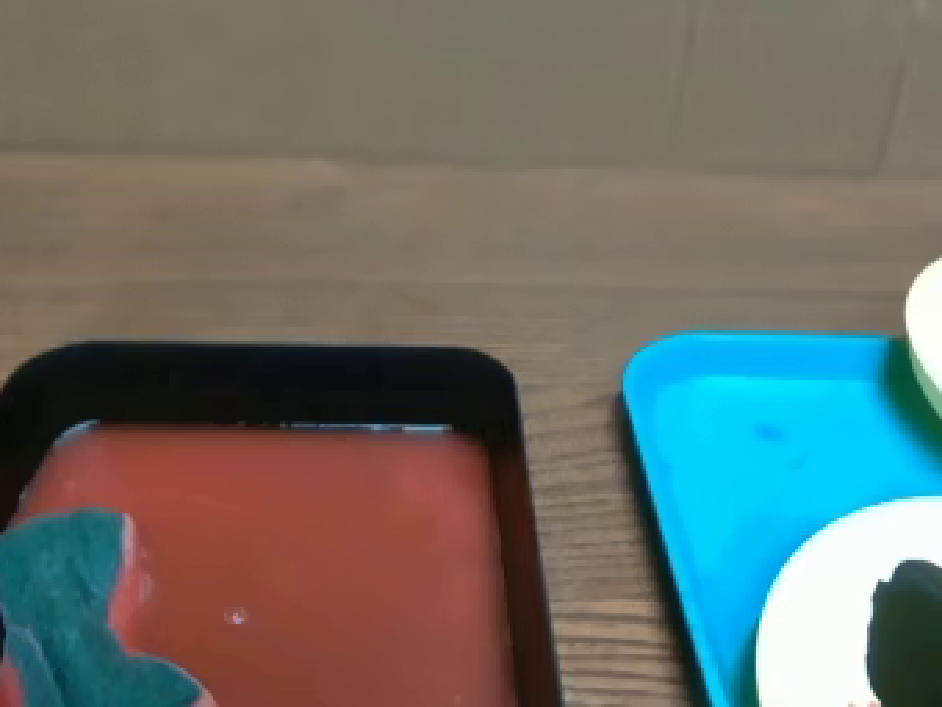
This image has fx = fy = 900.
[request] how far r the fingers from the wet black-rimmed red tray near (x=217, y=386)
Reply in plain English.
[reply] I estimate 27.5 centimeters.
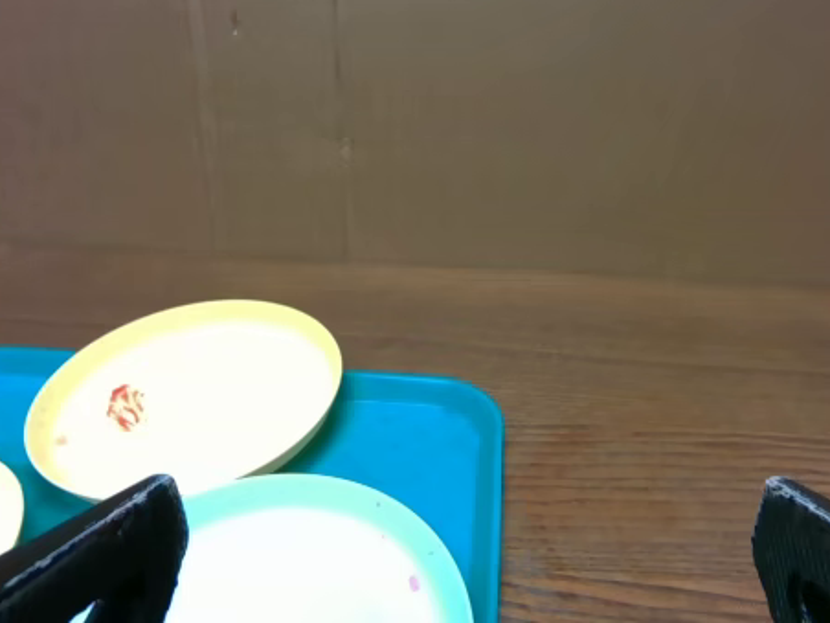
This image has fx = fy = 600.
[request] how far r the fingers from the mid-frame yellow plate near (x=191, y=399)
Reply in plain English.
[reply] I estimate 35.7 centimeters.
